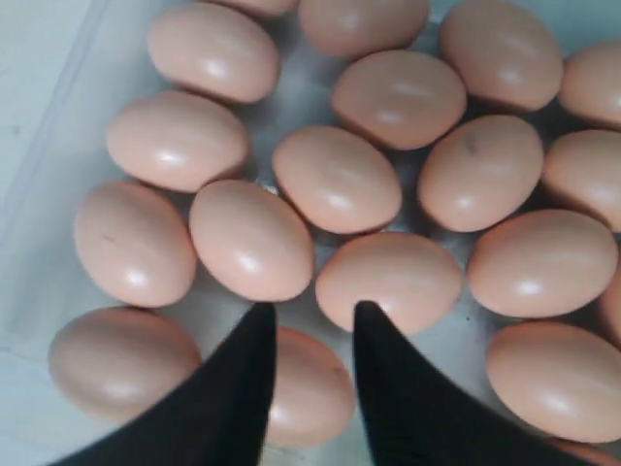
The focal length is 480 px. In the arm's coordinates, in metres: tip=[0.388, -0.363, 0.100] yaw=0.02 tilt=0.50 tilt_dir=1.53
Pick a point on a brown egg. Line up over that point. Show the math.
Brown egg: at (400, 97)
Where the gripper would land: (305, 312)
Offset right in the image ≈ 0.037 m
Offset up in the image ≈ 0.087 m
Image right, in the arm's axes = (cos(yaw), sin(yaw)) = (cos(0.02), sin(0.02)) = (1.000, 0.020)
Image up, in the arm's axes = (-sin(yaw), cos(yaw)) = (-0.020, 1.000)
Move = offset right × image right + offset up × image up = 0.037 × (1.000, 0.020) + 0.087 × (-0.020, 1.000) = (0.035, 0.088) m
New position = tip + move = (0.388, -0.363) + (0.035, 0.088) = (0.423, -0.275) m
Length of the move = √(0.035² + 0.088²) = 0.095 m
Lined up to begin with (within 0.02 m)? 0.095 ≥ 0.02, so no
